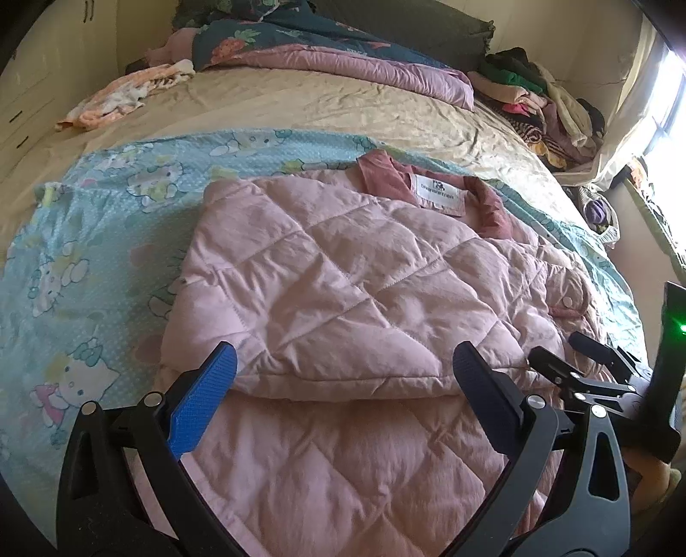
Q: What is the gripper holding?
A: Nothing; its jaws are open
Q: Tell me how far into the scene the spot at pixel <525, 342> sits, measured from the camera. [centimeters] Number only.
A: 17.6
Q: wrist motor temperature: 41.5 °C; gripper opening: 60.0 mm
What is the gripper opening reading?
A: The gripper opening reads 60.0 mm.
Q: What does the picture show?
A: A pink quilted jacket is laid out on a bed with black grippers in front of it and to its right.
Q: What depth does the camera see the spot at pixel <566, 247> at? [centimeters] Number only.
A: 41.6
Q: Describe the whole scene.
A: A pink quilted jacket lies partly folded on a bed, on top of a light blue sheet printed with cartoon characters. Behind it are a beige bed cover, a dark patterned blanket with a pink underside, and a pile of clothes near a bright window. Black gripper fingers reach in from the bottom, and another black gripper is at the right.
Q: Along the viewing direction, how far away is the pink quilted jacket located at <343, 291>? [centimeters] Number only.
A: 17.3
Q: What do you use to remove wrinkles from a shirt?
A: An iron or a steamer
